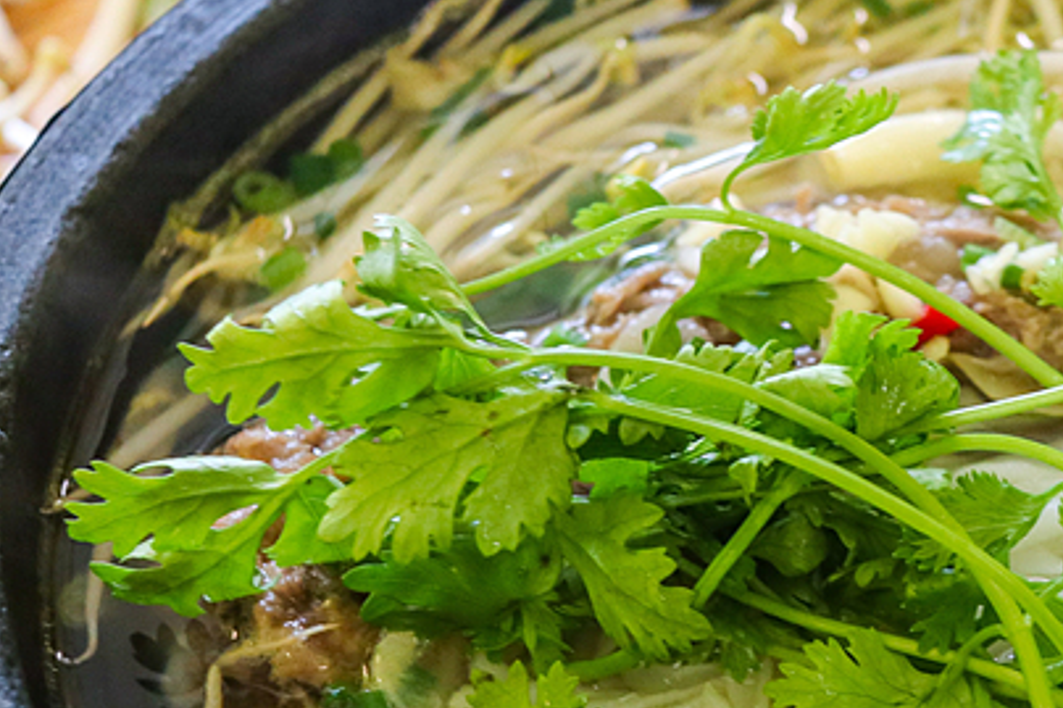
Which has the lower depth value, point 311,253 or point 680,417? Answer: Between point 311,253 and point 680,417, the one closer to the camera is point 680,417.
I want to know how far the cilantro leaf at 322,361 is from the camera. Answer: From the viewpoint of this photo, the cilantro leaf at 322,361 is 25.3 cm away.
How far away from the viewer does the cilantro sprig at 806,546 sit? Answer: The range from the camera to the cilantro sprig at 806,546 is 26.5 cm.
Can you measure the cilantro leaf at 322,361 to the cilantro sprig at 806,546? Answer: Going straight from the cilantro leaf at 322,361 to the cilantro sprig at 806,546 covers 5.3 cm.
i need the depth for point 969,685 Answer: In this image, the depth of point 969,685 is roughly 26.0 cm.
Give the depth of point 961,614 relative to the camera. Answer: Relative to the camera, point 961,614 sits at a depth of 26.2 cm.
